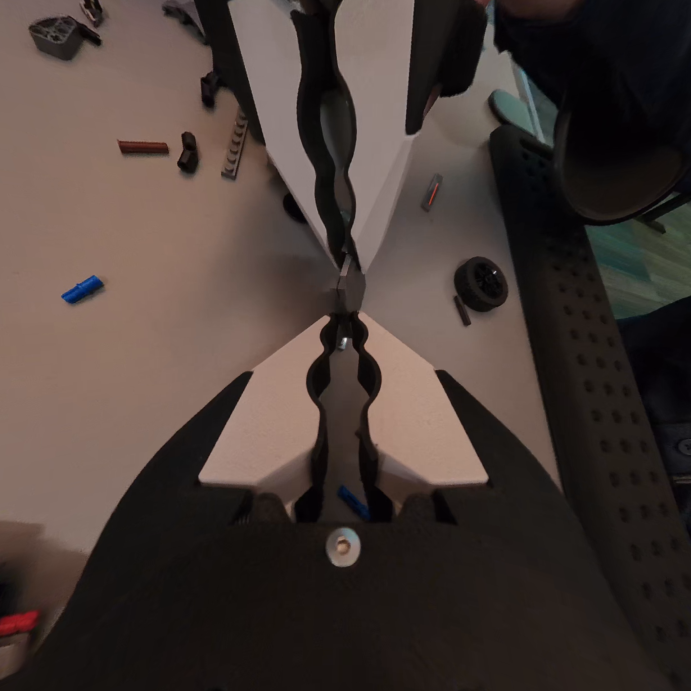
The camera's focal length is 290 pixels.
> So how much further back is the surface at <644, 294> than the surface at <29, 58>, then? [m]
Around 1.815m.
> When you look at this picture and think about how far things are from the camera, which would you say is nearer, the surface at <149, 375> or the surface at <278, 177>?
The surface at <149, 375>.
> Less than 0.1m between the lens and the surface at <569, 15>?
Nope.
> Is the surface at <405, 95> located more distant from the camera compared to the surface at <646, 114>?
Nope.
> how far is it the surface at <569, 15> to the surface at <646, 114>
[m]
Around 0.088m.
> Judging from the image, how far is the surface at <405, 95> from the surface at <644, 294>? [m]
Around 2.763m.
